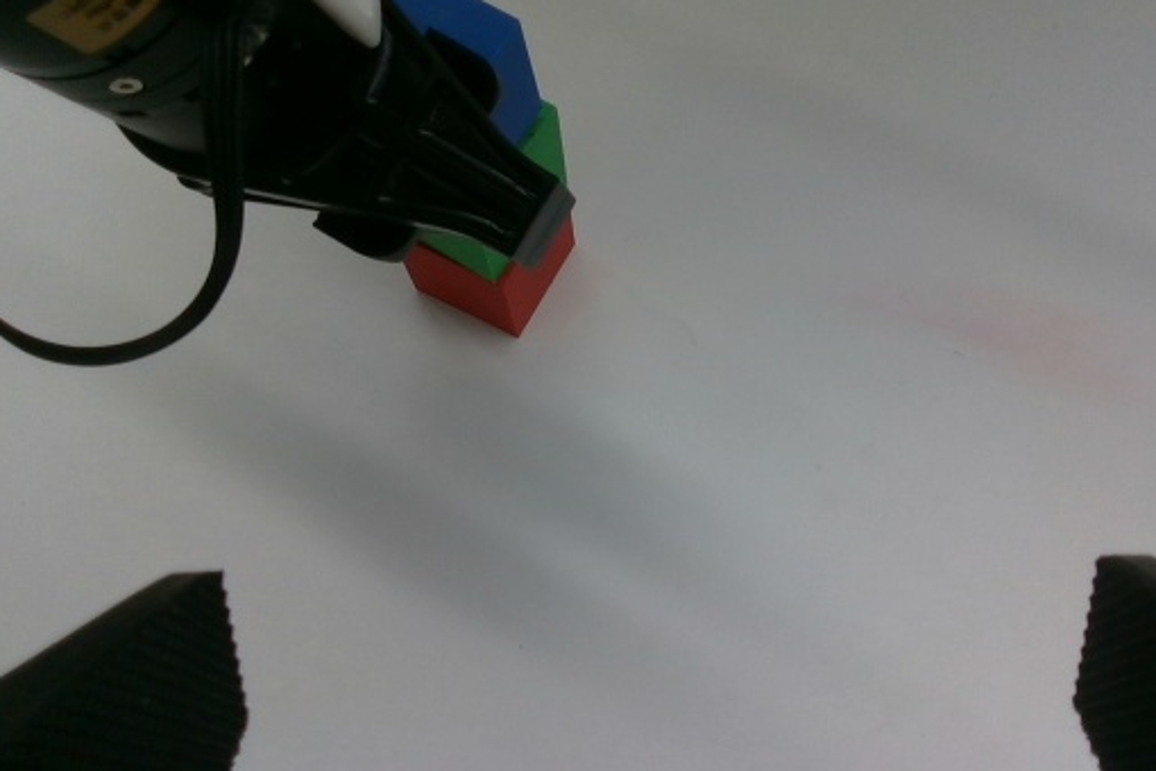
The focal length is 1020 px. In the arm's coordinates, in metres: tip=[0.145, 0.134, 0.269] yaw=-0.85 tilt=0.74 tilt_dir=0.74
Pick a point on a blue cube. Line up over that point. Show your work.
Blue cube: at (497, 37)
Spot straight below the gripper: (655, 733)
Error right in the image: about -0.048 m
Error up in the image: about 0.183 m
Image right, in the arm's axes = (cos(yaw), sin(yaw)) = (cos(-0.85), sin(-0.85)) = (0.660, -0.751)
Image up, in the arm's axes = (-sin(yaw), cos(yaw)) = (0.751, 0.660)
Move = error right * image right + error up * image up = -0.048 * (0.660, -0.751) + 0.183 * (0.751, 0.660) = (0.106, 0.157) m
New position = tip + move = (0.145, 0.134) + (0.106, 0.157) = (0.251, 0.291) m
Distance to move = sqrt(0.106^2 + 0.157^2) = 0.189 m
Lined up before the move (within 0.02 m)? 0.189 >= 0.02, so no
